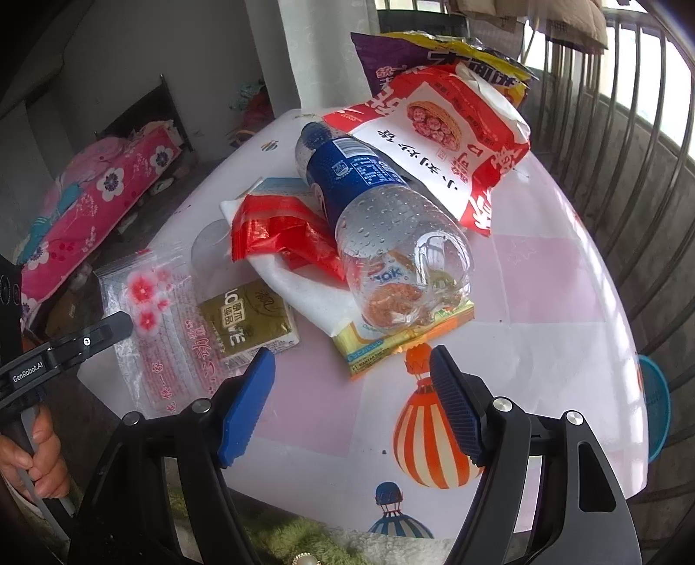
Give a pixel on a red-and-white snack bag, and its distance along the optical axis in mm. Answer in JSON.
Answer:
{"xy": [452, 144], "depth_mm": 256}

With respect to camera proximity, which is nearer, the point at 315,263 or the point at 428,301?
the point at 428,301

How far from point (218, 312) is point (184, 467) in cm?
14.0

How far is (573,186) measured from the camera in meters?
0.92

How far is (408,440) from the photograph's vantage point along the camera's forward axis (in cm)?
13.3

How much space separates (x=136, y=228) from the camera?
142.4 centimetres

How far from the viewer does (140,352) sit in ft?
0.45

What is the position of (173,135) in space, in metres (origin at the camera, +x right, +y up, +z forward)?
(-1.503, 1.249, 1.578)

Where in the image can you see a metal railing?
(608, 174)

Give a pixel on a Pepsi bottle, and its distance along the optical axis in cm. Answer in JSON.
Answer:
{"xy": [374, 204], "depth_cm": 13.7}

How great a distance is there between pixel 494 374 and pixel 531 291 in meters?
0.08

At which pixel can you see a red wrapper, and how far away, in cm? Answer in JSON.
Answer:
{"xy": [278, 235], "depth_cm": 17.6}

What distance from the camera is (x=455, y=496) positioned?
10.6cm

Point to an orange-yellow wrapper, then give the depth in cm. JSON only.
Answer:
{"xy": [391, 343], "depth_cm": 16.0}

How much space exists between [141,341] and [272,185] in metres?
0.21

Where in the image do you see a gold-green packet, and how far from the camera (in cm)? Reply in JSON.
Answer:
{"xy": [250, 317], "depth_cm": 16.6}

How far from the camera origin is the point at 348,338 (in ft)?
0.55

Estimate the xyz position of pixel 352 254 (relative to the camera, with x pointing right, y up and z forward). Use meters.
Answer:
(-0.001, 0.016, 0.138)

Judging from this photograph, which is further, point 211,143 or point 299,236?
point 211,143

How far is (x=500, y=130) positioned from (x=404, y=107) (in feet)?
0.35

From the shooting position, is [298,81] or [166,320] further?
[298,81]

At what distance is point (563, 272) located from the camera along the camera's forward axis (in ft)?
0.60

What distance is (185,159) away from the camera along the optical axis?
1794 mm
